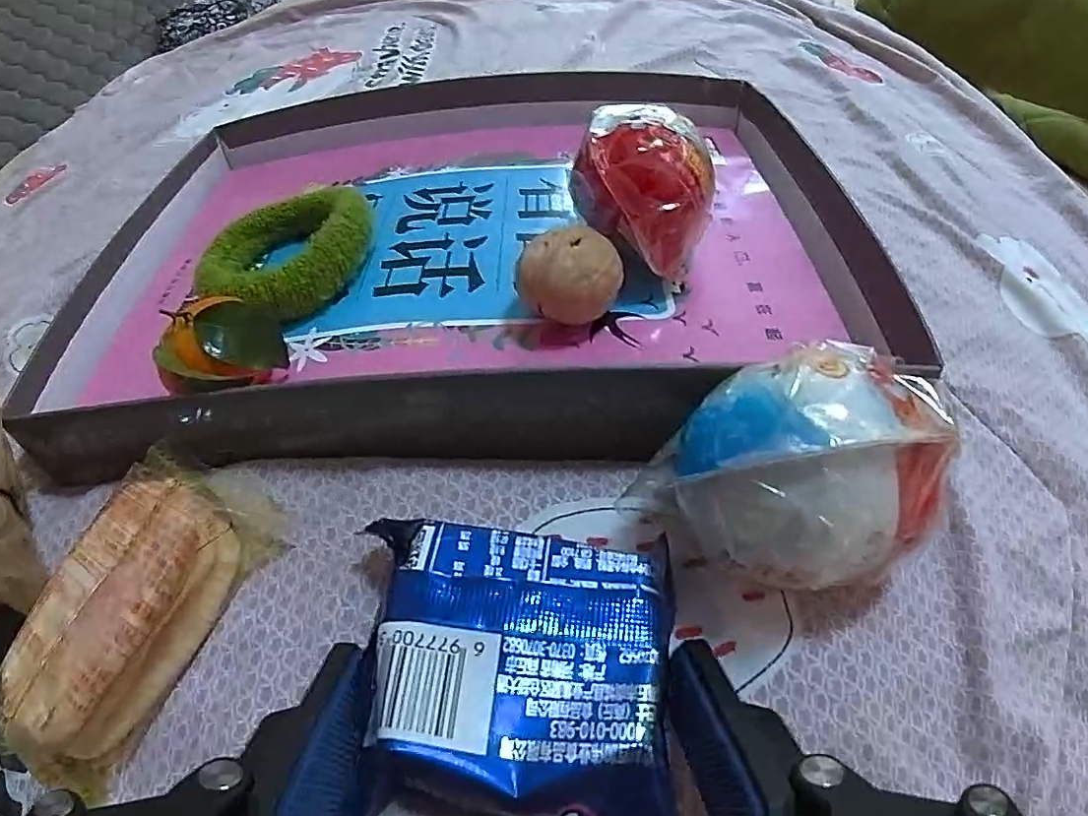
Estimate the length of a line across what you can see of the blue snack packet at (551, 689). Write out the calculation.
Real span ≈ 5.0 cm
Edge pixels: (373, 676), (662, 698)
Span in pixels = √((662 − 373)² + (698 − 676)²) = 290 px
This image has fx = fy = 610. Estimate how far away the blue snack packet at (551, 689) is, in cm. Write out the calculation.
Depth = focal length × real span ÷ span in pixels = 610 × 5.0 ÷ 290 = 10.5 cm
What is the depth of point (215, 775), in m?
0.072
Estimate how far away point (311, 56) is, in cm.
40.8
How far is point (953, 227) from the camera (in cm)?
21.4
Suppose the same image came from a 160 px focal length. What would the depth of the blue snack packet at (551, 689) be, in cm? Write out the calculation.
Depth = focal length × real span ÷ span in pixels = 160 × 5.0 ÷ 290 = 2.8 cm
